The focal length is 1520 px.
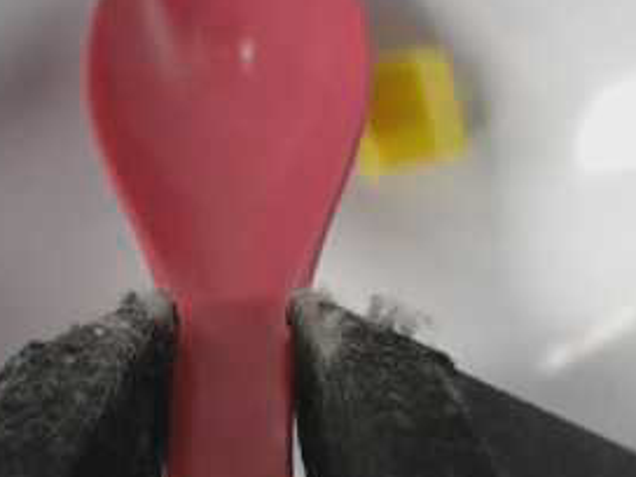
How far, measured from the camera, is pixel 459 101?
0.227 metres

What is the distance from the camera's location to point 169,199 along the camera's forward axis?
7.01 inches

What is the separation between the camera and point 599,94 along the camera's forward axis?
0.224 metres

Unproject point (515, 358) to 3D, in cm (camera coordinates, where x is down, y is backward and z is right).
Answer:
(1.8, -22.2, 2.9)

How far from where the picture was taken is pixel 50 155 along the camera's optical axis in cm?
21.8

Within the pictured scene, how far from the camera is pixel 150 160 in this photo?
0.594 feet

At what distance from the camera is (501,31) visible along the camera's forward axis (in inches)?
8.97

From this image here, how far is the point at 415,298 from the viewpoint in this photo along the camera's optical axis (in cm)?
22.9

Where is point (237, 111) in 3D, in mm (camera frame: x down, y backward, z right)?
(-15, -184, -10)

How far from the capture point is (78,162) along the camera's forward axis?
0.218 m

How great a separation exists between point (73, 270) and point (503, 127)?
2.65 inches

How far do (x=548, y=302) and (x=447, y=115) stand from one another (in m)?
0.032

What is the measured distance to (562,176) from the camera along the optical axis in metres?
0.225

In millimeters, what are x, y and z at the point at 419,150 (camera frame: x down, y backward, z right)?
(-12, -214, 14)
